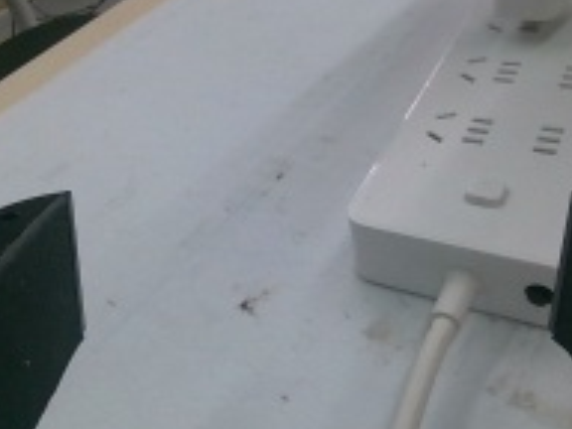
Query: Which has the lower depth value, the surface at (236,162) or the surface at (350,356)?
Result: The surface at (350,356).
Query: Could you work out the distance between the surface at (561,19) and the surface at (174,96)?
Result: 0.209 meters.
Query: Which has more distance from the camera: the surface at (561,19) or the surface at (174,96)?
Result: The surface at (174,96).
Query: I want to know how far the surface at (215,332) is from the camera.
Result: 0.235 meters.
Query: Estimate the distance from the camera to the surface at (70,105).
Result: 0.398 meters.
